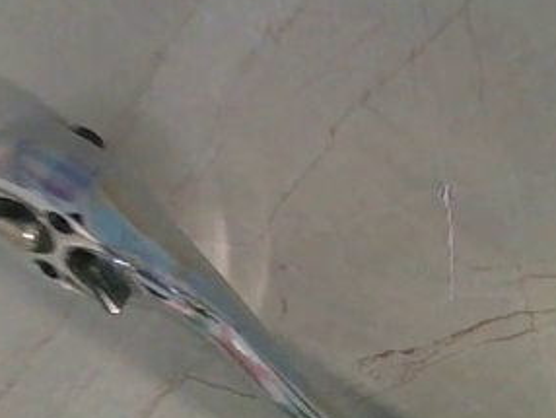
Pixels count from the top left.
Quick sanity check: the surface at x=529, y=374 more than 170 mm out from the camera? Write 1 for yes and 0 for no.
0
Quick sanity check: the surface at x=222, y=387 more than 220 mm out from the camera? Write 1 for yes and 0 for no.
0
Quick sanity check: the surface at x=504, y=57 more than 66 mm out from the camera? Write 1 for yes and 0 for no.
1
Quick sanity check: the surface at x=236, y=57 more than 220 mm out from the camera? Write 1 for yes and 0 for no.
0
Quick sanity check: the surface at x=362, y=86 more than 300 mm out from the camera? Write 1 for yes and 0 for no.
0
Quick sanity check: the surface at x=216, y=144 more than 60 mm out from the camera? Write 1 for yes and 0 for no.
1
